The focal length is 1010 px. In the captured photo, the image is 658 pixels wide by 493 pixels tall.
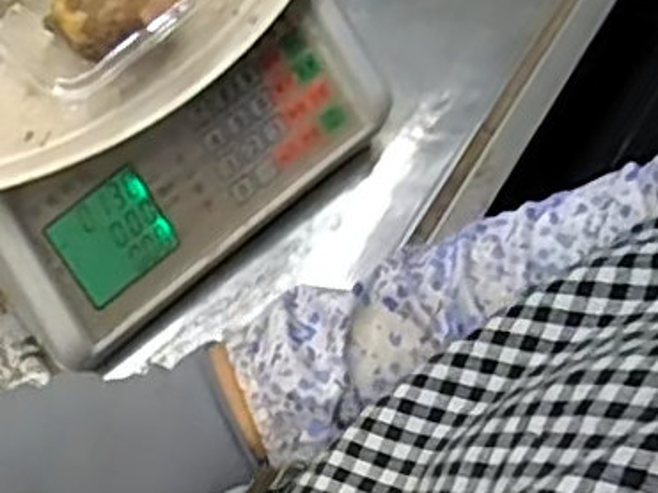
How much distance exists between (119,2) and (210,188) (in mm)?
127

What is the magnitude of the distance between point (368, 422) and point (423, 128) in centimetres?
31.1

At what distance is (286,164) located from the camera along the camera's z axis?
0.568 m

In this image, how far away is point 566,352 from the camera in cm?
31.2

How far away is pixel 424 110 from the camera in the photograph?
2.075 feet

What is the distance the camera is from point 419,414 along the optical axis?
13.33 inches

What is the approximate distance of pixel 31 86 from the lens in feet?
1.517

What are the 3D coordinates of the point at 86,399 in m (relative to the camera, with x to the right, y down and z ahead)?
(-0.095, 0.060, 0.386)

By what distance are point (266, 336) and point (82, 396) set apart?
0.077m

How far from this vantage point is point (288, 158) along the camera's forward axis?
568mm

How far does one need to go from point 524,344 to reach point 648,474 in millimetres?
87

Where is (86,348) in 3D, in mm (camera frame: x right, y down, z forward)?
(-123, 51, 500)

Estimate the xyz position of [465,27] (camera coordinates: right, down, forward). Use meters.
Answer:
(0.078, -0.132, 0.669)

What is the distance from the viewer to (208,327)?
56.0 cm

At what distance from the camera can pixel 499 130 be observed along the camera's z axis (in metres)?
0.612

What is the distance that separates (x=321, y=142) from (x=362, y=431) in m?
0.263

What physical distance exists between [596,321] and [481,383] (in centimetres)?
3.9

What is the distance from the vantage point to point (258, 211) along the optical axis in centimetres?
56.5
